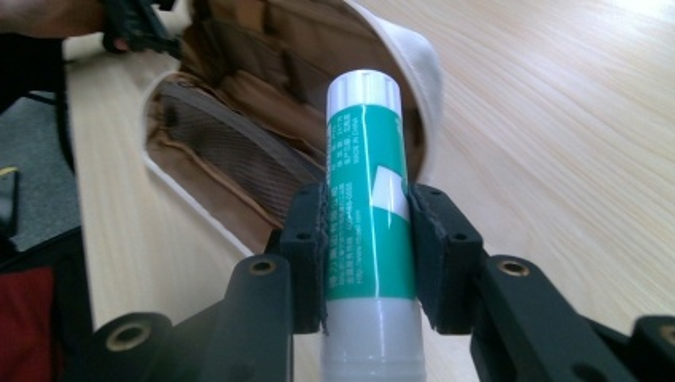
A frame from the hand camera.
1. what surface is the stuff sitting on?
A light wood-grain tabletop
2. Can you see whether the point at [631, 229] or the tube at pixel [366, 198] is farther from the camera?
point at [631, 229]
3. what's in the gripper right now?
A green and white glue stick
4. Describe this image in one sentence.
A black gripper holds a green and white glue stick upright in front of an open pouch with a brown lining on a light wood-look table.
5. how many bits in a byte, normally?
Eight
